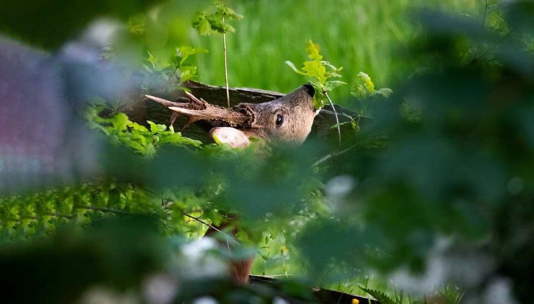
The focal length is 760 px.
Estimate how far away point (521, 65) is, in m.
0.775
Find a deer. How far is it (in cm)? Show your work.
Position in the image: (246, 127)
Opposite edges: (232, 277), (259, 104)
Span in the image = √((259 - 232)² + (277 - 104)²) = 175 px
Real span ≈ 36.9 cm
Distance from the camera = focal length · real span / span in the image = 760 · 36.9 / 175 = 160.3 cm
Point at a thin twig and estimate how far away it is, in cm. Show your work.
Position in the image: (210, 226)
Opposite edges: (182, 212), (239, 244)
Span in the image = √((239 - 182)² + (244 - 212)²) = 65 px
Real span ≈ 11.5 cm
Distance from the camera = focal length · real span / span in the image = 760 · 11.5 / 65 = 134.5 cm
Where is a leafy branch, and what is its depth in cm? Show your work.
Position in the image: (320, 78)
Opposite edges: (307, 42), (340, 145)
Span in the image = √((340 - 307)² + (145 - 42)²) = 108 px
Real span ≈ 21.6 cm
Distance from the camera = focal length · real span / span in the image = 760 · 21.6 / 108 = 152.0 cm
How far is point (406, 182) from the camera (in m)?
0.771
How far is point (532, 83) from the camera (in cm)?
77.1
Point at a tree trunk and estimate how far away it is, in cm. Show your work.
Position in the image: (219, 99)
Opposite edges: (123, 106), (367, 119)
Span in the image = √((367 - 123)² + (119 - 106)²) = 244 px
Real span ≈ 55.4 cm
Distance from the camera = focal length · real span / span in the image = 760 · 55.4 / 244 = 172.6 cm
